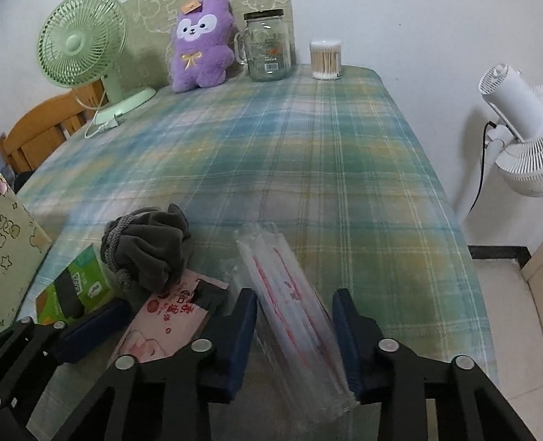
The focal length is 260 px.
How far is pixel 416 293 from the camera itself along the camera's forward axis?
0.402 ft

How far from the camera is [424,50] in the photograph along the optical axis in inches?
15.98

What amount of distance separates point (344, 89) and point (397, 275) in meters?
0.34

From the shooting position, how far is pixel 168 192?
221mm

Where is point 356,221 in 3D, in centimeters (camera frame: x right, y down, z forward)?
(5.6, 0.1, 16.6)

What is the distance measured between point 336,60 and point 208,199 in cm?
36.3

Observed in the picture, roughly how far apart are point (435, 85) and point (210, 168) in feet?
1.83

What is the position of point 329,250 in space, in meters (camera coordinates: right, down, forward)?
(0.035, 0.018, 0.152)

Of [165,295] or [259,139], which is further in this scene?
[259,139]

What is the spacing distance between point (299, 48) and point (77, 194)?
0.50 metres

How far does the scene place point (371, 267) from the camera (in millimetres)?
139

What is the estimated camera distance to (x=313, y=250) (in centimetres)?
15.4

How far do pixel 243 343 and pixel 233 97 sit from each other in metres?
0.39

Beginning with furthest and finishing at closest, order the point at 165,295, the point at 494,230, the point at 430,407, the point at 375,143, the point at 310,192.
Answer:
the point at 494,230 → the point at 375,143 → the point at 310,192 → the point at 165,295 → the point at 430,407

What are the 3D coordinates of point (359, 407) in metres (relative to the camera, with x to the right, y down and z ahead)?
(0.037, 0.083, 0.088)

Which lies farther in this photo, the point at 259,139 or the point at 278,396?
the point at 259,139

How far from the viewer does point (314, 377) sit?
95 mm

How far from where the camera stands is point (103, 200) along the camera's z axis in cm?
23.5

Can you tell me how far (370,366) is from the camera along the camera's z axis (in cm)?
6.7

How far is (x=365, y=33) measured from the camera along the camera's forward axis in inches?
16.48

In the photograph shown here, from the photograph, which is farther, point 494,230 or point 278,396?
point 494,230

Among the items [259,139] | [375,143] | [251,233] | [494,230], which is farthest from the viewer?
[494,230]
